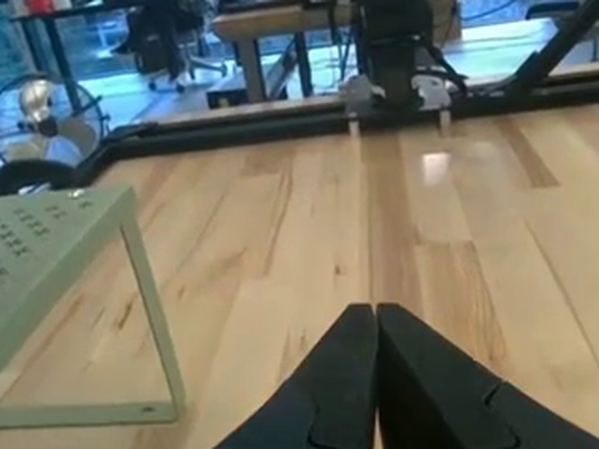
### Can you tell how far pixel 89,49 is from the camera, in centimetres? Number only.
398.7

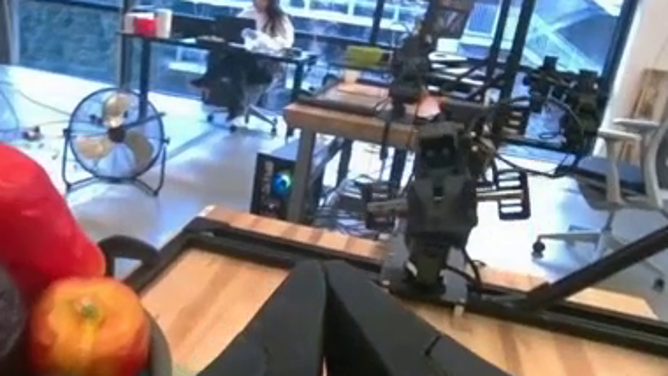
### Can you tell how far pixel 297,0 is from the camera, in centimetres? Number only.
434.8

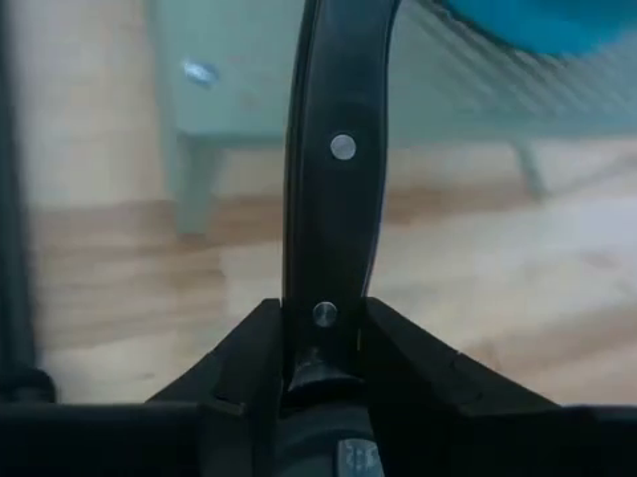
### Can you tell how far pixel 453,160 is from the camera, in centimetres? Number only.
34.7

